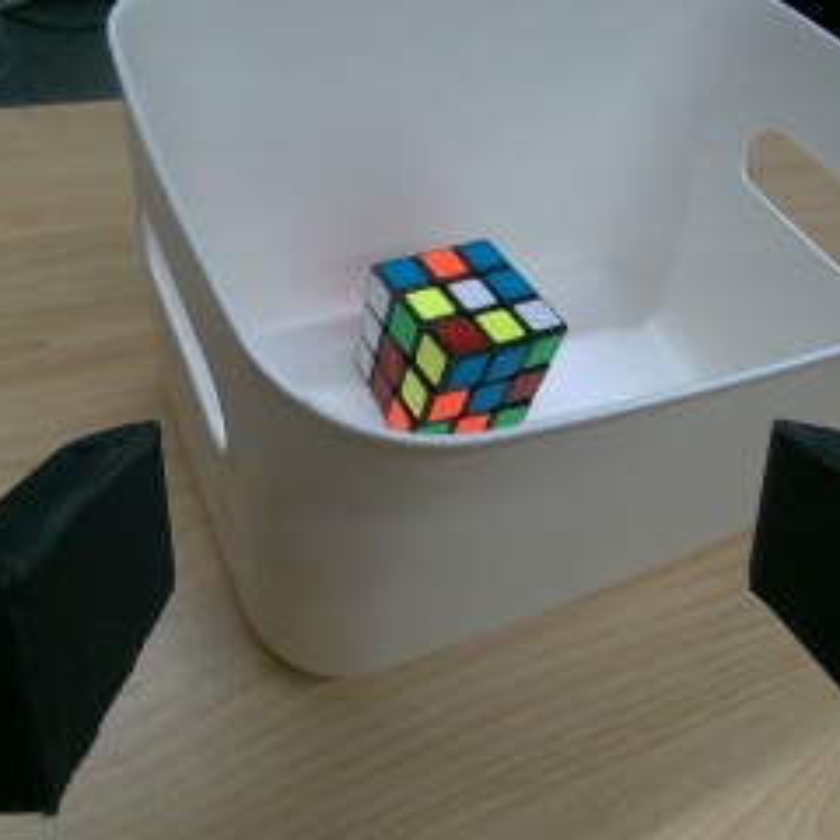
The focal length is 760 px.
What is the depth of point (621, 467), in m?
0.174
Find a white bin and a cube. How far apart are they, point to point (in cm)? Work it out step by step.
White bin: pixel (358, 131), depth ≈ 28.5 cm
Cube: pixel (463, 334), depth ≈ 27.2 cm
Gap across the image ≈ 8.7 cm
Depth gap = 28.5 - 27.2 = 1.3 cm
Straight-line distance = √(gap across the image² + depth gap²) = √(8.7² + 1.3²) = 8.8 cm
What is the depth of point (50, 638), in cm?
6.9
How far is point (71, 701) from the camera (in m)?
0.073
